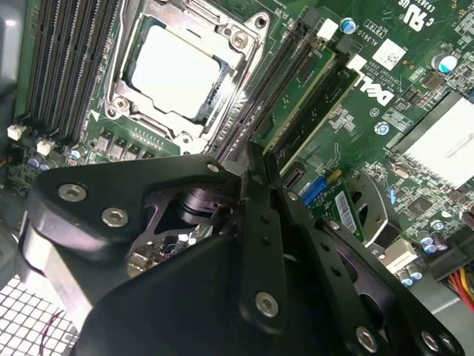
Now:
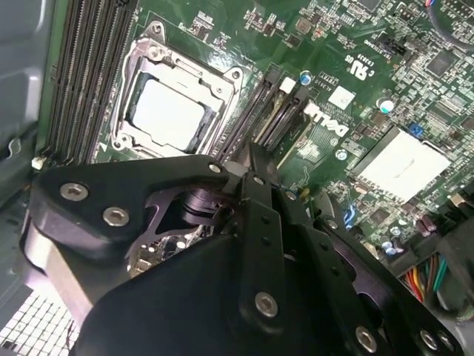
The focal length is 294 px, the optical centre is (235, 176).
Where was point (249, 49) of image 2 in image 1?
out of view
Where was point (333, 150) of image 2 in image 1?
[372, 122]
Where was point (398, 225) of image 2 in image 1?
[441, 217]
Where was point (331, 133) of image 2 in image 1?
[371, 101]
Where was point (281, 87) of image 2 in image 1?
[318, 34]
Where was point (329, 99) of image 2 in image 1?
[374, 57]
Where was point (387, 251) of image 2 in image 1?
[426, 248]
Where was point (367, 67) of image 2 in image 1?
[426, 14]
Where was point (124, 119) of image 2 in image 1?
[121, 78]
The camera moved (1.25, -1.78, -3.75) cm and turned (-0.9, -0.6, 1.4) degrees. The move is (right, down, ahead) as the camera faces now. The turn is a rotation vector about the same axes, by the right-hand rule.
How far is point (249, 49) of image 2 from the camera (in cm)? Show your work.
Same point in image 1: out of view, so can't triangulate
Depth by eye ≈ 18.0 cm
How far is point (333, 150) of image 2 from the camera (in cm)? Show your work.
Same point in image 1: (372, 122)
Lens distortion: small
With the camera's turn undone = (372, 122) rotated by (0.9, 0.6, -1.4) degrees = (375, 114)
Disparity in x = 375 - 333 = 42 px
Pixels from centre = 375 - 235 = 140 px
Depth = (focal length × move right - pixels from centre × move ahead) / disparity = (294 × 1.25 - 140 × (-3.75)) / 42 = (367.5 - (-525)) / 42 = 892.5 / 42 = 21.2 cm
